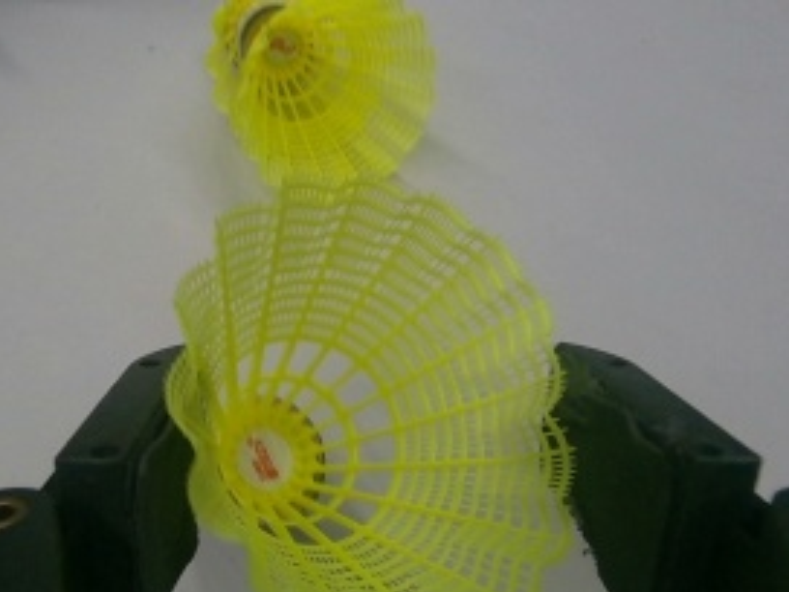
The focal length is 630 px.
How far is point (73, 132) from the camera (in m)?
0.239
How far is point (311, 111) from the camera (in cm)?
22.5
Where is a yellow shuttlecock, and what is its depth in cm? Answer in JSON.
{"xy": [323, 65], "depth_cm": 22.2}
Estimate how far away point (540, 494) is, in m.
0.096
